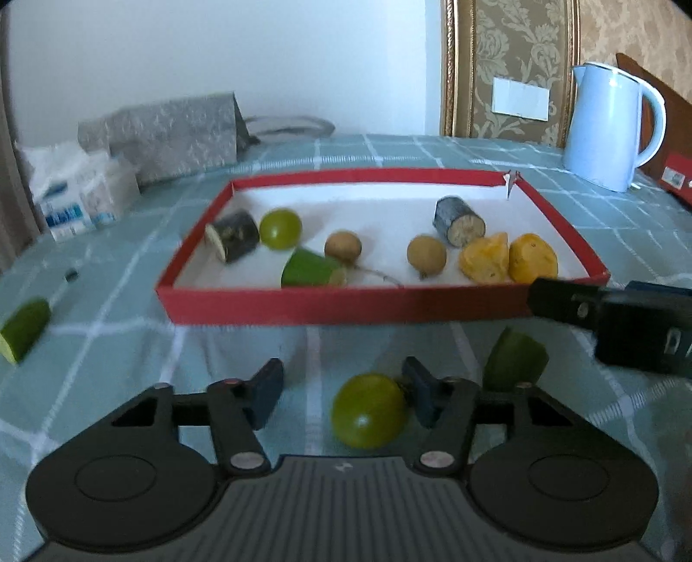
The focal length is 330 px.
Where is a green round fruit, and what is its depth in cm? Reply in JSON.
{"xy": [368, 408], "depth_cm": 12.0}
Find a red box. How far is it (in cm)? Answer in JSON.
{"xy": [426, 303], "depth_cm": 18.5}
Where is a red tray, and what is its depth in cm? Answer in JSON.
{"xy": [236, 297], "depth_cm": 18.2}
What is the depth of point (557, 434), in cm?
6.0
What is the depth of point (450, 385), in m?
0.099
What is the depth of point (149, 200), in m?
0.394
